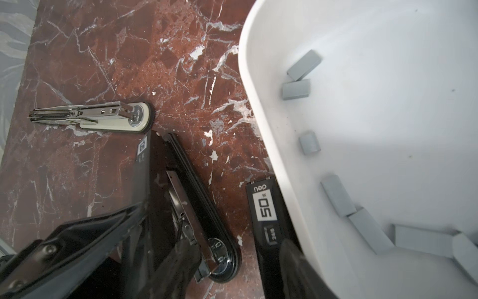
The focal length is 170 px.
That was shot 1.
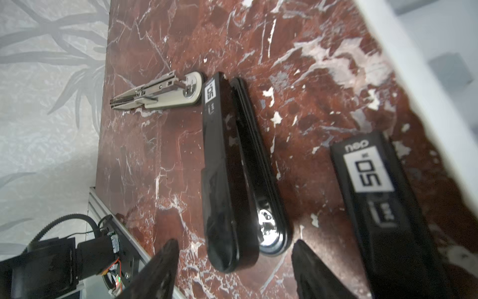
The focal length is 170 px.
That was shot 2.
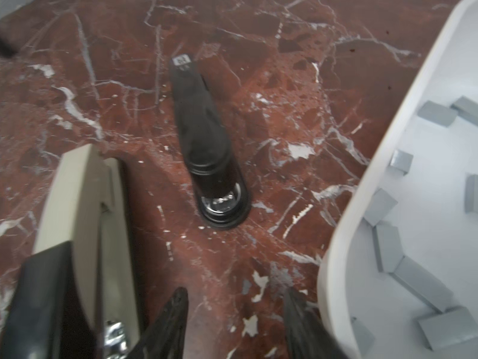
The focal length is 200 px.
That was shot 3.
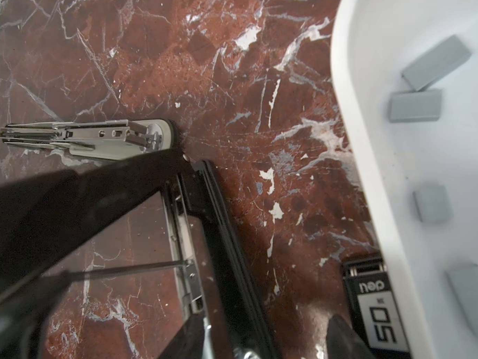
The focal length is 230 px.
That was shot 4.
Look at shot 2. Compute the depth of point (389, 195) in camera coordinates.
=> ~7.1 centimeters
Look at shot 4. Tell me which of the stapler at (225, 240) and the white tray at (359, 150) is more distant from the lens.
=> the stapler
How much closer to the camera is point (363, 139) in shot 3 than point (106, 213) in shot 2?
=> 27.1 centimeters
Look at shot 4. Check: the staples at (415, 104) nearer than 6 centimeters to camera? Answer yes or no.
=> no
